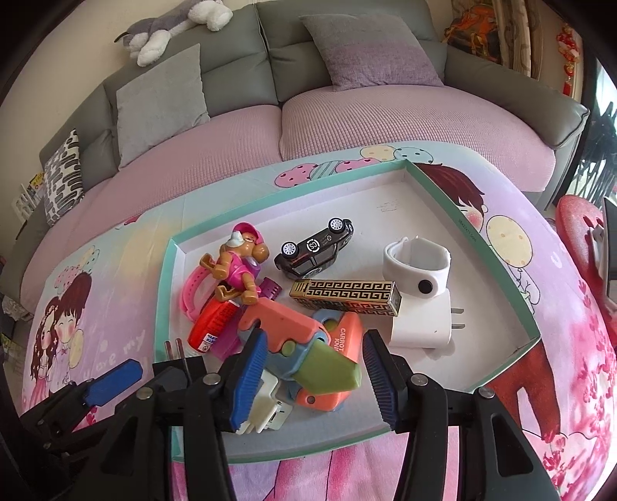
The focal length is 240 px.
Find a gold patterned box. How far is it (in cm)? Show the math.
Pixel: (343, 295)
Edges: (343, 311), (347, 280)
Apparent size = sqrt((347 - 343)**2 + (311 - 280)**2) = 31 px
Real size ~ 2.1 cm
Depth = focal length * real size / apparent size = 240 * 2.1 / 31 = 16.3 cm
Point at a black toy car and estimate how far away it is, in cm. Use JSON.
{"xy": [316, 251], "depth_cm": 18.5}
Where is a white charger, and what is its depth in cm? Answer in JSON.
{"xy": [420, 324], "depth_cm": 13.8}
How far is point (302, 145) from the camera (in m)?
0.405
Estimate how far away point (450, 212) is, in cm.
19.5
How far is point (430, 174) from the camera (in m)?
0.251
